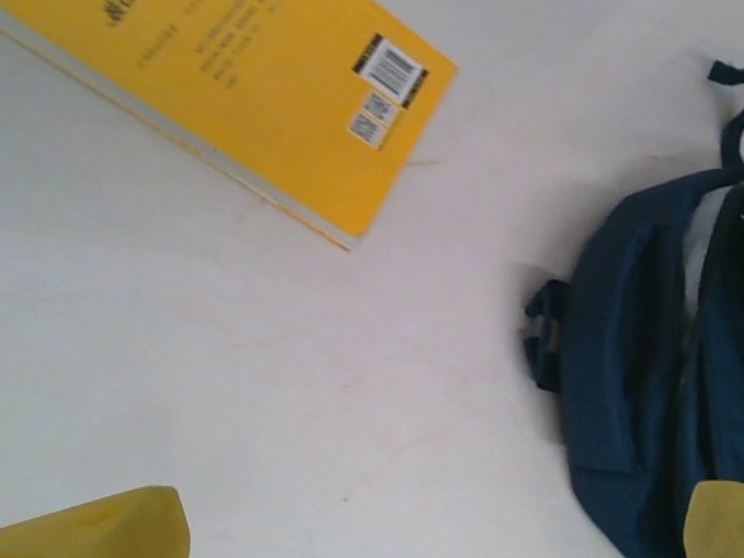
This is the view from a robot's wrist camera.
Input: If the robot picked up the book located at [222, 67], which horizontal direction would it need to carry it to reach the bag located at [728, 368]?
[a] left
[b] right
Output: [b] right
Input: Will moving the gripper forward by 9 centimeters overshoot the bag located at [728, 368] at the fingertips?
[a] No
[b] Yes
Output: [a] No
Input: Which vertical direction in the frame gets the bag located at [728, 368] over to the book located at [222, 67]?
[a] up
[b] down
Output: [a] up
